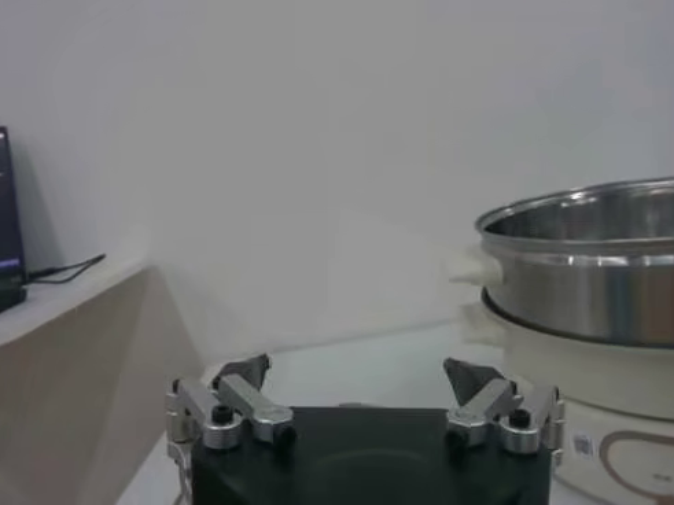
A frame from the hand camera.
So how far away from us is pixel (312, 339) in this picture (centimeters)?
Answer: About 78.8 cm.
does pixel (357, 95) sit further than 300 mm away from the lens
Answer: yep
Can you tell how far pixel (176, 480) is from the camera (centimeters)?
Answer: Close to 50.6 cm.
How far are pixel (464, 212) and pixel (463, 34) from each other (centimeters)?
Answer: I'd say 27.3 cm.
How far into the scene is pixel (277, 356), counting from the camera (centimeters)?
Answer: Roughly 76.9 cm from the viewpoint.
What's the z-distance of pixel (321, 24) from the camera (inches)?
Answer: Approximately 27.7 in.
